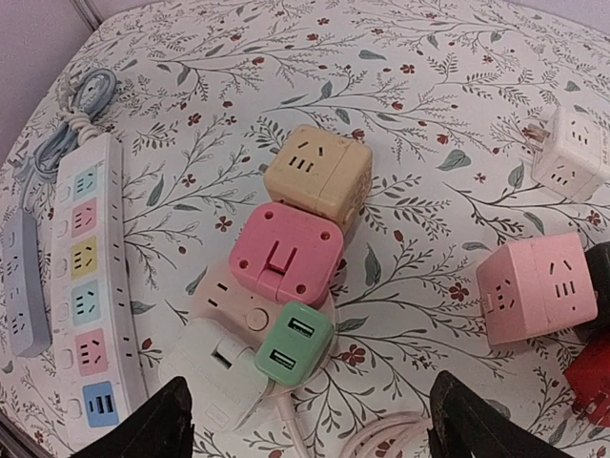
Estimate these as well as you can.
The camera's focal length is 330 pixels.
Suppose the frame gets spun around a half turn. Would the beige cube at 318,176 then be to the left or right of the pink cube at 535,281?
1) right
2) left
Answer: 1
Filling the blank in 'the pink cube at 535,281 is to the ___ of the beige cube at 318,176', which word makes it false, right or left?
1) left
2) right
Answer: 1
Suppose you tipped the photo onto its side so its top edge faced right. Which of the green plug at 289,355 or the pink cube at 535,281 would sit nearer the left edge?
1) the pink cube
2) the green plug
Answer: 2
